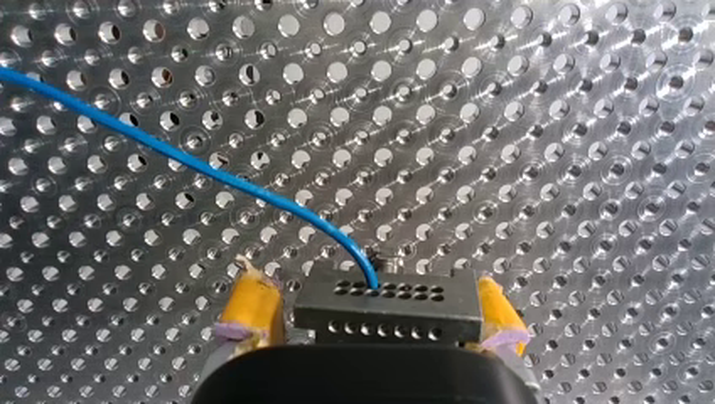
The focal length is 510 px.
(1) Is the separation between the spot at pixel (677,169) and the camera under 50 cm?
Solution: Yep
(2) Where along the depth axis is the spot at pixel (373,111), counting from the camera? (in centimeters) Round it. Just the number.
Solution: 25
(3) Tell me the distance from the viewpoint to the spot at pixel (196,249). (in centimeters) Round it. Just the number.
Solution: 27
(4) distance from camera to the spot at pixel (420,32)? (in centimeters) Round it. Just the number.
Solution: 23
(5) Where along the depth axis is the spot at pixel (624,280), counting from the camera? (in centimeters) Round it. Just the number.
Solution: 28
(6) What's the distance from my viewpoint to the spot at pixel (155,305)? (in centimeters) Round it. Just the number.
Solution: 29
